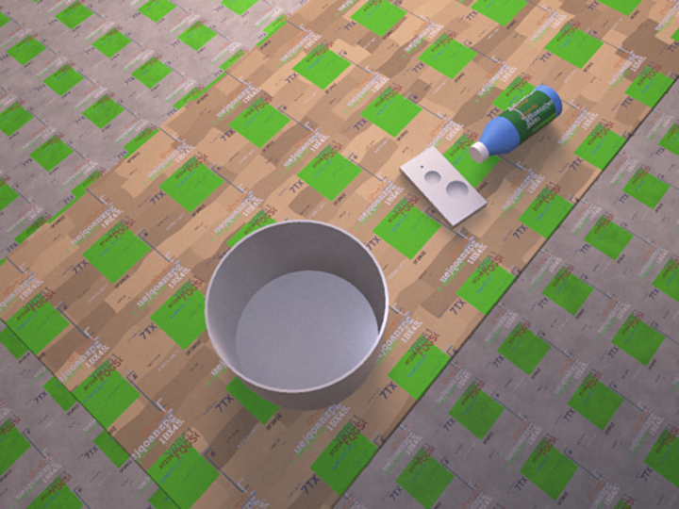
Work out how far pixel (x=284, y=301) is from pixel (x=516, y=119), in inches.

roughly 17.6 inches

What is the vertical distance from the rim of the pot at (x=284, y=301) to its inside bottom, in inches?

roughly 5.5 inches

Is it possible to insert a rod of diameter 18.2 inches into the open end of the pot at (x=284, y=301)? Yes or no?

no

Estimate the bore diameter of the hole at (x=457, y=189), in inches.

roughly 1.3 inches

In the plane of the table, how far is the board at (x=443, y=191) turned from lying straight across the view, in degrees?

roughly 55 degrees

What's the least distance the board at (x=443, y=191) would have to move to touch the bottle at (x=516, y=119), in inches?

roughly 1.3 inches

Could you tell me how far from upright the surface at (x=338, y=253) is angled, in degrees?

roughly 2 degrees

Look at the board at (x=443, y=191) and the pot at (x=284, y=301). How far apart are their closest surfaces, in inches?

roughly 6.5 inches

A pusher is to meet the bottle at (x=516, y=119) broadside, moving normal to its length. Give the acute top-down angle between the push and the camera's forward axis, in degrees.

roughly 39 degrees

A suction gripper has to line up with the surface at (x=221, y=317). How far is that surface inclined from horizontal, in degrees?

roughly 88 degrees

